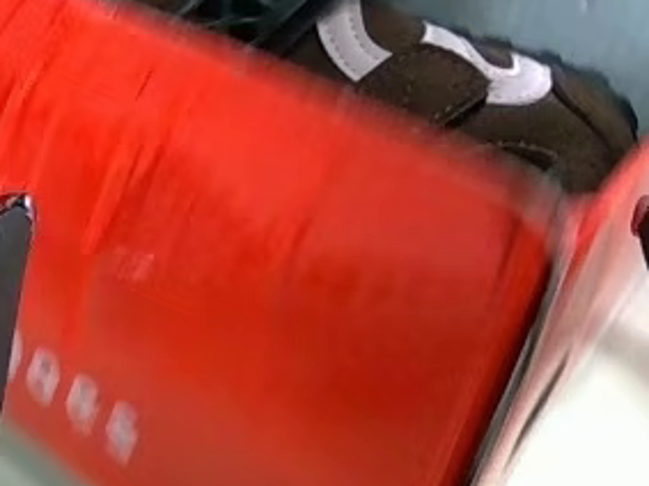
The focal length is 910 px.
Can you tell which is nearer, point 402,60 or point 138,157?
point 138,157

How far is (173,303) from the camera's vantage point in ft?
0.431

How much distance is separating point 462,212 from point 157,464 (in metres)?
0.071

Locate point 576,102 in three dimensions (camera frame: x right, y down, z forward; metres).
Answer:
(0.056, -0.032, 0.206)

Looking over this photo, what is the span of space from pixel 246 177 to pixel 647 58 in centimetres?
13.7

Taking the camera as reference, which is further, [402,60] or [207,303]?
[402,60]

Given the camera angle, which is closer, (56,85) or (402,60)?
(56,85)

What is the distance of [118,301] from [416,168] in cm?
5.7

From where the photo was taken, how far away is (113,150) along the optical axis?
128mm

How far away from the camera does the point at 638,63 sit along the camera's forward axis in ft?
0.720

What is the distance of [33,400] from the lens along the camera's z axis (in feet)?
0.517

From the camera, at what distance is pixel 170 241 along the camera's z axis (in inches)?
5.04

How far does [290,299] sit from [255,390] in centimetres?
1.6

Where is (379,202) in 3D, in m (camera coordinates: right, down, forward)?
(0.006, -0.005, 0.107)

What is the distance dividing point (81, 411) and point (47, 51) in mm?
62

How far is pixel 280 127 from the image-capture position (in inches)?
4.46

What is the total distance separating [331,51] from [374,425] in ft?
0.374

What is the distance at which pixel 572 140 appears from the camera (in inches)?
7.76

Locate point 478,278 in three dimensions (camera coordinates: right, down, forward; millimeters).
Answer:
(17, 4, 106)

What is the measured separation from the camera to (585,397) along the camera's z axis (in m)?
0.207

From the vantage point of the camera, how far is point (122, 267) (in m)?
0.134
